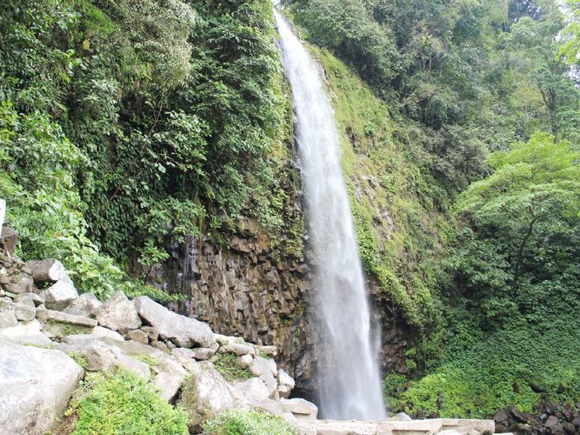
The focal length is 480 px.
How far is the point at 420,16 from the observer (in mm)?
20052

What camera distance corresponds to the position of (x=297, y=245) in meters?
10.3

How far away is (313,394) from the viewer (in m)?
10.2

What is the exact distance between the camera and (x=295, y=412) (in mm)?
5146

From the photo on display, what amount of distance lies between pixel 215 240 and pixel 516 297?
9857 millimetres

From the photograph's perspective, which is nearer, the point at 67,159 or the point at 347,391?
the point at 67,159

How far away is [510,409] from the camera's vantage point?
1151 centimetres

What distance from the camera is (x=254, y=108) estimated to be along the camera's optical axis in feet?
28.7

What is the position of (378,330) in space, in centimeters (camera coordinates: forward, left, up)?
(1215, -225, -287)

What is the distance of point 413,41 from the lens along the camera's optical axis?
19.4 metres

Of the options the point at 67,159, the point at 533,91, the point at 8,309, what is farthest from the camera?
the point at 533,91

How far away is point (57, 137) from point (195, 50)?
4.25 metres

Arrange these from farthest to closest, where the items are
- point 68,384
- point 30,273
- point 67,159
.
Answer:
point 67,159 > point 30,273 > point 68,384

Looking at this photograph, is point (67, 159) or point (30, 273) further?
point (67, 159)

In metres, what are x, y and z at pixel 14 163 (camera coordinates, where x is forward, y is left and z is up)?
(5.10, 2.98, 0.58)

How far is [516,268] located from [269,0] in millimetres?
10319

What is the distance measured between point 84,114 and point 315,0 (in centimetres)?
1260

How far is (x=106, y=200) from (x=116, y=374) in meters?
4.77

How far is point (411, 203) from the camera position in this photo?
15486 mm

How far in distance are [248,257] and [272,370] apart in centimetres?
421

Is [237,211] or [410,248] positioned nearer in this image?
[237,211]

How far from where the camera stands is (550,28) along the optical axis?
2509 cm

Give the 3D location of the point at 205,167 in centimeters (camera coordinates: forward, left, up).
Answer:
(883, 157, 93)
